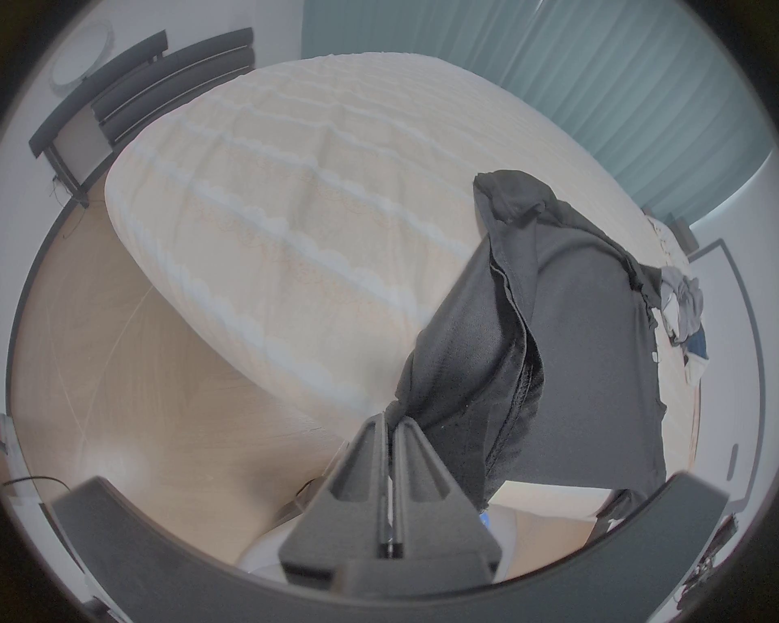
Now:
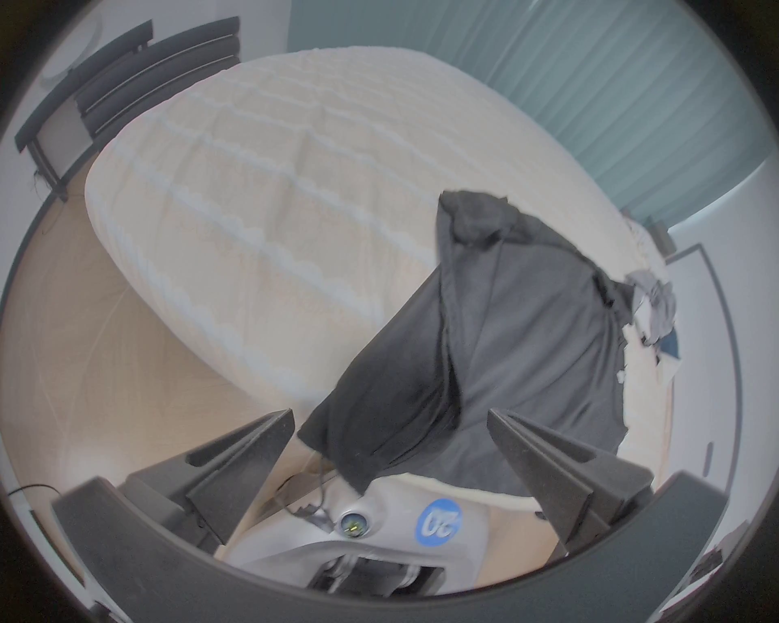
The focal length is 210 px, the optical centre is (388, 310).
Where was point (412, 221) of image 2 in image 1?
[439, 211]
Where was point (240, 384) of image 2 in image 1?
[260, 380]
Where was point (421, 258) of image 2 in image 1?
[451, 249]
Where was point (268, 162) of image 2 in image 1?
[290, 156]
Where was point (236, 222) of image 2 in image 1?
[259, 213]
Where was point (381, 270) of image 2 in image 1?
[411, 260]
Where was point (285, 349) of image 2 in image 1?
[309, 341]
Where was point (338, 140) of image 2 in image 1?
[359, 135]
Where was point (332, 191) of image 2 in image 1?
[356, 183]
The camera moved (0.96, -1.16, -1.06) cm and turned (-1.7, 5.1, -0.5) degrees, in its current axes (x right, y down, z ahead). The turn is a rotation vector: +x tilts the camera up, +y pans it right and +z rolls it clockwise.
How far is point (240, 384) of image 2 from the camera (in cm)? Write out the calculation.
Match in image 1: (260, 380)
Lens distortion: too large to triangulate
Depth by eye ≈ 13.4 cm
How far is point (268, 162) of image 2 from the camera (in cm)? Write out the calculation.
Match in image 1: (290, 156)
Lens distortion: too large to triangulate
Depth by eye ≈ 17.1 cm
